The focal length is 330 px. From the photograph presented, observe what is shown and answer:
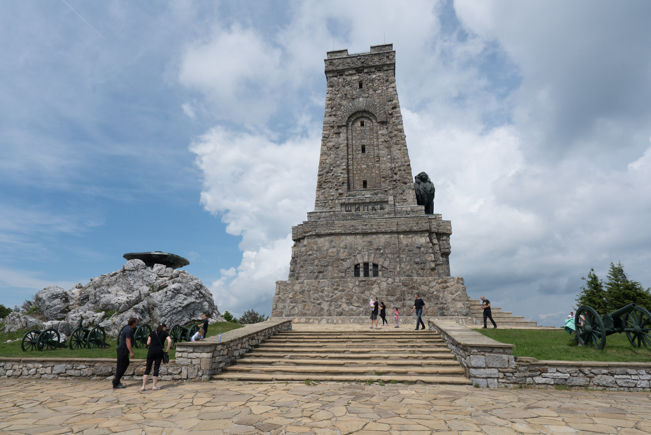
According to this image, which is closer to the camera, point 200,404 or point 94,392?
point 200,404

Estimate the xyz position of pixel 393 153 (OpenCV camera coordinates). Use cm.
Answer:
(417, -391, 2039)

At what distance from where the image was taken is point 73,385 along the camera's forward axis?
24.4 ft

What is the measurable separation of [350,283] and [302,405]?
1047 centimetres

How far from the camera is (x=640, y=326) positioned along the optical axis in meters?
7.43

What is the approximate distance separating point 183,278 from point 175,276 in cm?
74

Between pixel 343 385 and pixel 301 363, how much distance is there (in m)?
1.74

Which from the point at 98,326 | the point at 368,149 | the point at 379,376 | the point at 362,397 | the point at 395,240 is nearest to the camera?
the point at 362,397

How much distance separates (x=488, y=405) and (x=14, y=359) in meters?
11.0

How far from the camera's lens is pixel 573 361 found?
258 inches

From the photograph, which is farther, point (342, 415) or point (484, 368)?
point (484, 368)

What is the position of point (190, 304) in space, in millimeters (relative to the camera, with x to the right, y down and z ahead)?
(-6649, 4277, 16234)

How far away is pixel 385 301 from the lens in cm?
1515

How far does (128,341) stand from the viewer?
22.7 ft

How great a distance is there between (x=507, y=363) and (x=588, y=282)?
67.5 ft

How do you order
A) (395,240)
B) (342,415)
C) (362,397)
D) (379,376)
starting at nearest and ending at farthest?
(342,415)
(362,397)
(379,376)
(395,240)

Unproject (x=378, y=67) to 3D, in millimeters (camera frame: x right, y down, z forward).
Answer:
(3560, -9967, 22047)

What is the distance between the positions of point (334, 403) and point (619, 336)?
9.07 m

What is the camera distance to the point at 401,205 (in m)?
19.0

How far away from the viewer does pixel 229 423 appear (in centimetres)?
468

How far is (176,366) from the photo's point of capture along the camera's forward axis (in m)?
7.54

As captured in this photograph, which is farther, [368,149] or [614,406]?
[368,149]

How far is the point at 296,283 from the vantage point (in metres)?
16.3
